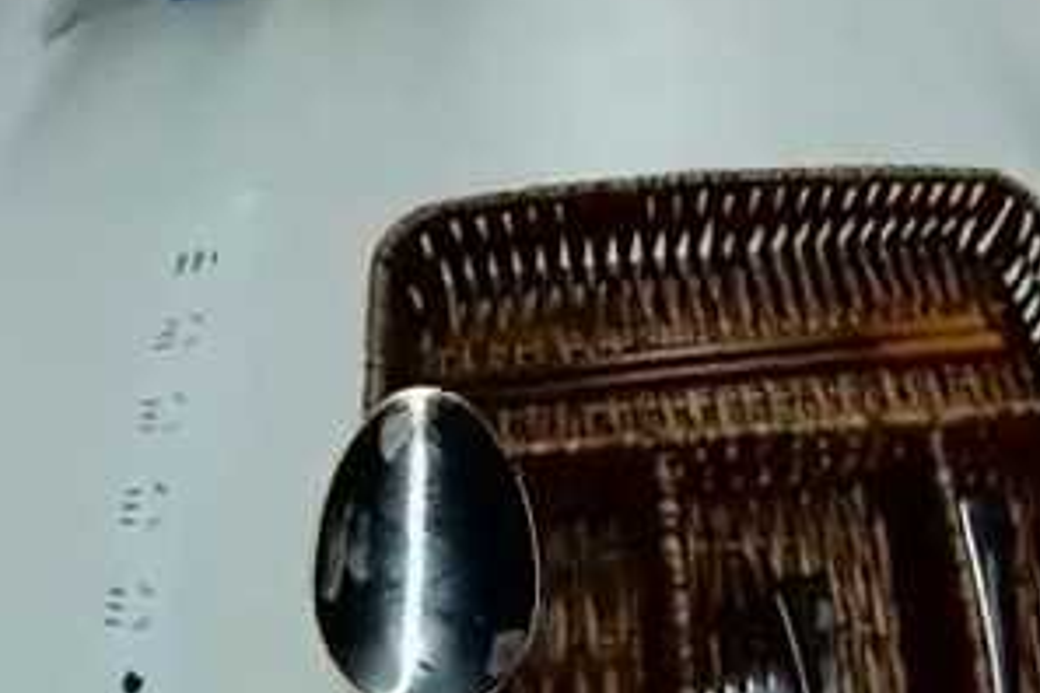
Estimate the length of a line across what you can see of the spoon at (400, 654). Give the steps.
Real size ≈ 3.2 cm
Edges: (330, 654), (523, 654)
Size in the image = 523 - 330 = 193 px
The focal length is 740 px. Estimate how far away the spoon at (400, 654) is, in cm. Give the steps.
Distance = focal length * real size / size in the image = 740 * 3.2 / 193 = 12.3 cm
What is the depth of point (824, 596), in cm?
19.9
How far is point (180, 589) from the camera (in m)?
0.264
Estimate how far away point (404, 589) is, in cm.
11.9
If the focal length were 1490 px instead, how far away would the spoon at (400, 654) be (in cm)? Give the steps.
Distance = focal length * real size / size in the image = 1490 * 3.2 / 193 = 24.7 cm
